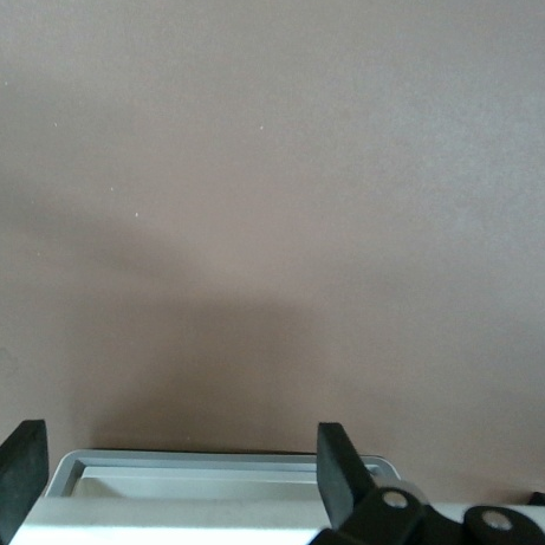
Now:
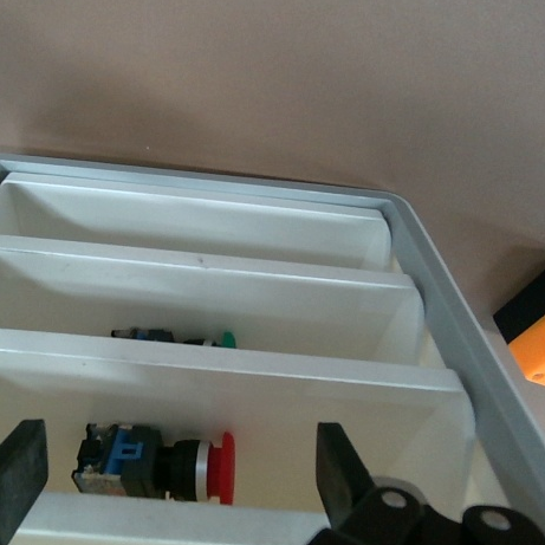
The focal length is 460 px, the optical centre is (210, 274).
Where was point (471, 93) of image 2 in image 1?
[418, 388]
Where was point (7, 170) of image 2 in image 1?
[84, 465]
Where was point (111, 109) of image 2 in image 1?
[161, 414]
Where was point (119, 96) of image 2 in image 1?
[167, 405]
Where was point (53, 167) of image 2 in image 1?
[118, 460]
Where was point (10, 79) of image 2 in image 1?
[88, 399]
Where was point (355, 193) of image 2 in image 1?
hidden
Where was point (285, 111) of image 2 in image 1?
[287, 408]
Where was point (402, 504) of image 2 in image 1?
on the gripper
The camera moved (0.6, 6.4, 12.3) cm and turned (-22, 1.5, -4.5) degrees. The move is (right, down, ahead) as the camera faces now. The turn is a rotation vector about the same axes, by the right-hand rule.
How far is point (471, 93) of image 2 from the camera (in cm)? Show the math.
Same point in image 1: (418, 388)
Lens distortion: small
With the camera's turn undone = (418, 388) rotated by (22, -1.5, 4.5) degrees = (396, 224)
Shift in y = 224 - 93 = 131 px
Pixels from centre = 224 - 274 = -50 px
Depth = (focal length · move down - pixels from centre · move ahead) / shift = (460 · 6.4 - (-50) · 12.3) / 131 = (2944 - (-615)) / 131 = 3559 / 131 = 27.2 cm
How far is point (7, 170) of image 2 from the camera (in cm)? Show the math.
Same point in image 1: (84, 465)
Lens distortion: small
With the camera's turn undone = (84, 465) rotated by (22, -1.5, 4.5) degrees = (74, 269)
Shift in y = 269 - 170 = 99 px
Pixels from centre = 269 - 274 = -5 px
Depth = (focal length · move down - pixels from centre · move ahead) / shift = (460 · 6.4 - (-5) · 12.3) / 99 = (2944 - (-61.5)) / 99 = 3005.5 / 99 = 30.4 cm
